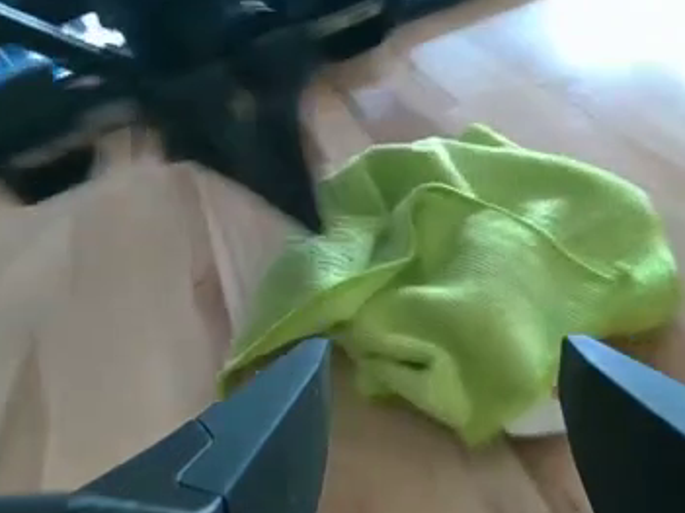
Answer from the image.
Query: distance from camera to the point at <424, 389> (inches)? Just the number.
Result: 9.0
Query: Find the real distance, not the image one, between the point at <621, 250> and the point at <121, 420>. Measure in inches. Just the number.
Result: 9.0
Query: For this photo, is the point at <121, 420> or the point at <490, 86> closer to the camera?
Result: point at <121, 420>
